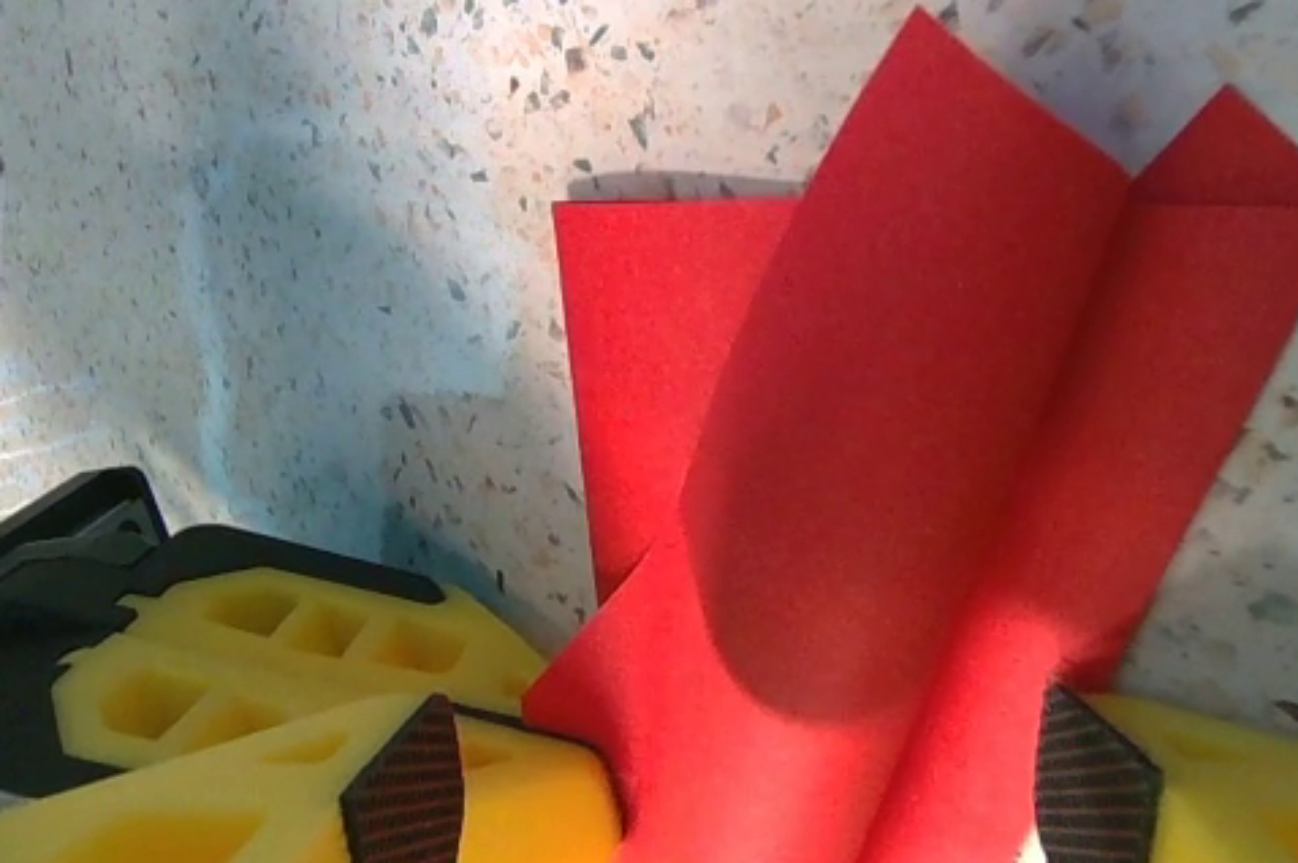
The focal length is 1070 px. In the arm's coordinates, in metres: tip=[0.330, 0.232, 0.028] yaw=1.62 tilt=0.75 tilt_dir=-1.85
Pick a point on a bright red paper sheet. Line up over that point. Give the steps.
Bright red paper sheet: at (913, 411)
Going straight down, the gripper lands at: (805, 709)
Gap right in the picture ≈ 0.010 m
Gap up in the picture ≈ 0.032 m
Picture right, in the arm's axes = (cos(yaw), sin(yaw)) = (cos(1.62), sin(1.62)) = (-0.049, 0.999)
Picture up, in the arm's axes = (-sin(yaw), cos(yaw)) = (-0.999, -0.049)
Move = gap right × picture right + gap up × picture up = 0.010 × (-0.049, 0.999) + 0.032 × (-0.999, -0.049) = (-0.032, 0.008) m
New position = tip + move = (0.330, 0.232) + (-0.032, 0.008) = (0.298, 0.240) m
Length of the move = √((-0.032)² + 0.008²) = 0.033 m
Lined up to begin with (within 0.02 m)? 0.033 ≥ 0.02, so no
